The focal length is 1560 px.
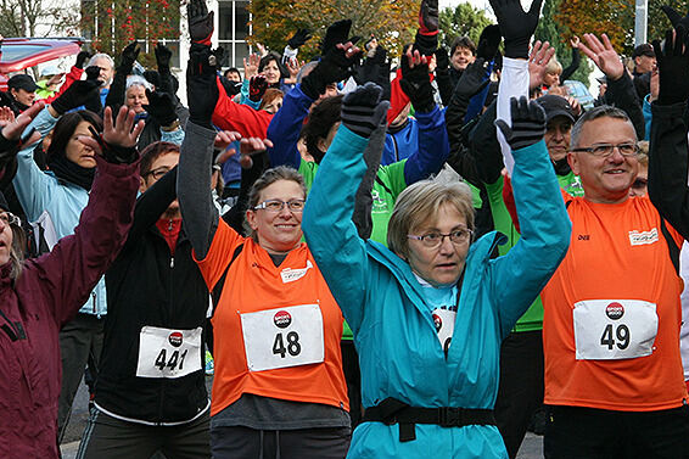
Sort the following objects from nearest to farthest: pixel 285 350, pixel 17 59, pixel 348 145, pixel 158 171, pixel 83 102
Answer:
pixel 348 145
pixel 285 350
pixel 158 171
pixel 83 102
pixel 17 59

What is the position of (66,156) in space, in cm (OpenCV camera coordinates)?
(-157, -41, 879)

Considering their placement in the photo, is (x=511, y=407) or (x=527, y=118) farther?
(x=511, y=407)

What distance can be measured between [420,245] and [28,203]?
173 inches

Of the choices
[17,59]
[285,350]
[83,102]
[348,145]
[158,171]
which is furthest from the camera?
[17,59]

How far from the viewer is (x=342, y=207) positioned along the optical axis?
15.7ft

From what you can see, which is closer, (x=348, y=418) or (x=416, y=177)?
(x=348, y=418)

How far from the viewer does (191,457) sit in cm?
635

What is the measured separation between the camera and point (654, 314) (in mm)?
5652

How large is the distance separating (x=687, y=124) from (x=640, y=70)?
798 centimetres

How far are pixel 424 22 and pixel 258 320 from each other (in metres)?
4.07

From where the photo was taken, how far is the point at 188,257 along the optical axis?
254 inches

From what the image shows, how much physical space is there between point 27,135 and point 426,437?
1.47 m

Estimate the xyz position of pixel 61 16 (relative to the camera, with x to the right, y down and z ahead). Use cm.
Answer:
(-937, -706, 5168)

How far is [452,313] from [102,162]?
1186mm

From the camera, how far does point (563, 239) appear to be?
4.80 metres

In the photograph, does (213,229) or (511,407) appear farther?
(511,407)

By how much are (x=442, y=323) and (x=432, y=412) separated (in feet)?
0.92

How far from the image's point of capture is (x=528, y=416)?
773 centimetres

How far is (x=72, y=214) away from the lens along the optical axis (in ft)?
28.9

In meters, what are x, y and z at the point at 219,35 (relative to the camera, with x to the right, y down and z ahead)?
(-5.74, -8.90, 71.99)

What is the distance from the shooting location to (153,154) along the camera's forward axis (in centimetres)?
670

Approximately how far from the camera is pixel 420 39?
30.4ft
